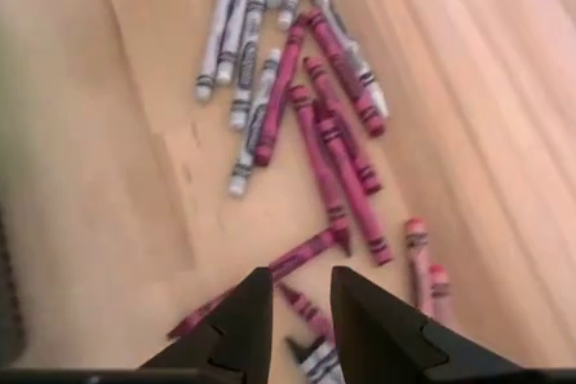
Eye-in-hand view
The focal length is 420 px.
Imagine showing someone this image flipped left-to-right; which object would they see farther left, the grey crayon at (204, 88) or the maroon crayon at (367, 111)?
Answer:
the maroon crayon
From the camera's perspective, if the gripper moves sideways to knock the maroon crayon at (367, 111) aside, is the gripper side farthest from the maroon crayon at (367, 111) its left or right?
Answer:
left
